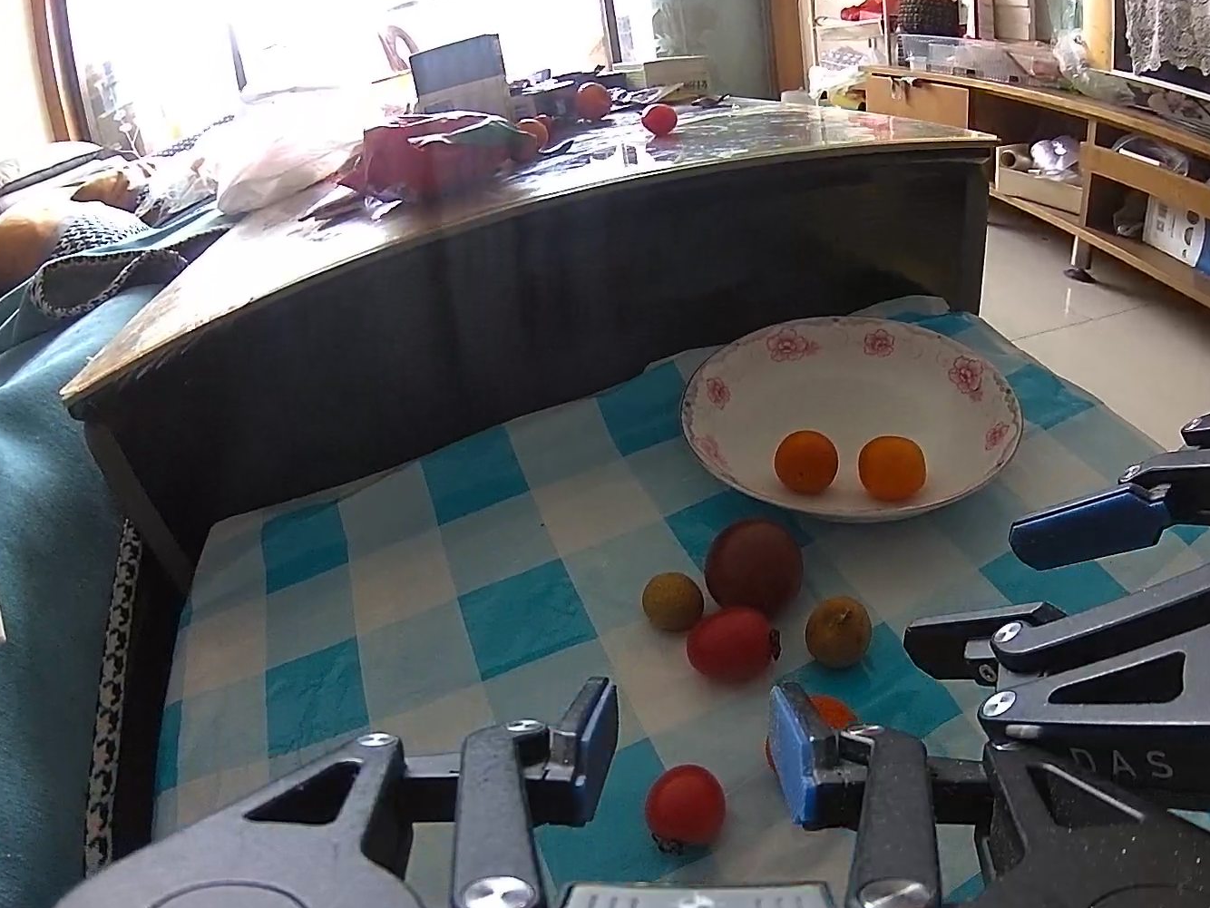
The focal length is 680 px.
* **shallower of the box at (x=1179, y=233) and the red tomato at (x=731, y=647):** the red tomato
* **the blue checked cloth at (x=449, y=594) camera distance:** 31.0 cm
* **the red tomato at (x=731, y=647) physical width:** 3.3 cm
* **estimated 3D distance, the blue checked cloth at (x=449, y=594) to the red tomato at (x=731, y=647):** 14.4 cm
